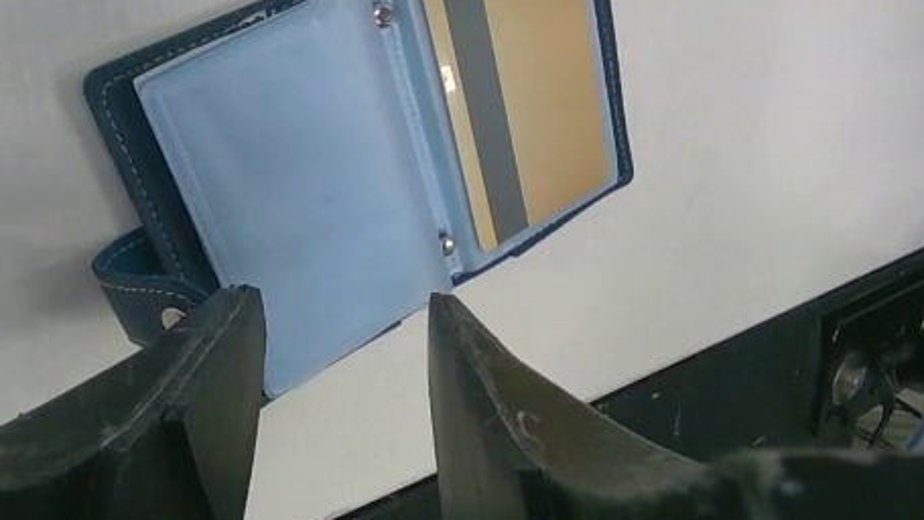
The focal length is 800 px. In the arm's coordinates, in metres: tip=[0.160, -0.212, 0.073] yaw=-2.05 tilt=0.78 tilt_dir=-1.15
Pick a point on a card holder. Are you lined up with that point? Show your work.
Card holder: at (354, 141)
Where the gripper would land if lowered vertically: (232, 222)
Gap right in the picture: about 0.036 m
Gap up in the picture: about 0.016 m
Picture right, in the arm's axes = (cos(yaw), sin(yaw)) = (cos(-2.05), sin(-2.05)) = (-0.461, -0.887)
Picture up, in the arm's axes = (-sin(yaw), cos(yaw)) = (0.887, -0.461)
Move = gap right * picture right + gap up * picture up = 0.036 * (-0.461, -0.887) + 0.016 * (0.887, -0.461) = (-0.002, -0.039) m
Goal = tip + move = (0.160, -0.212) + (-0.002, -0.039) = (0.158, -0.251) m
Distance to move = sqrt((-0.002)^2 + (-0.039)^2) = 0.039 m
Lined up (within 0.02 m)? 0.039 >= 0.02, so no
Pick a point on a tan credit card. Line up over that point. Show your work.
Tan credit card: at (508, 15)
Where the gripper would land if lowered vertically: (232, 222)
Gap right in the picture: about 0.085 m
Gap up in the picture: about 0.047 m
Picture right, in the arm's axes = (cos(yaw), sin(yaw)) = (cos(-2.05), sin(-2.05)) = (-0.461, -0.887)
Picture up, in the arm's axes = (-sin(yaw), cos(yaw)) = (0.887, -0.461)
Move = gap right * picture right + gap up * picture up = 0.085 * (-0.461, -0.887) + 0.047 * (0.887, -0.461) = (0.003, -0.097) m
Goal = tip + move = (0.160, -0.212) + (0.003, -0.097) = (0.163, -0.309) m
Distance to move = sqrt(0.003^2 + (-0.097)^2) = 0.097 m
Already lined up (within 0.02 m)? 0.097 >= 0.02, so no
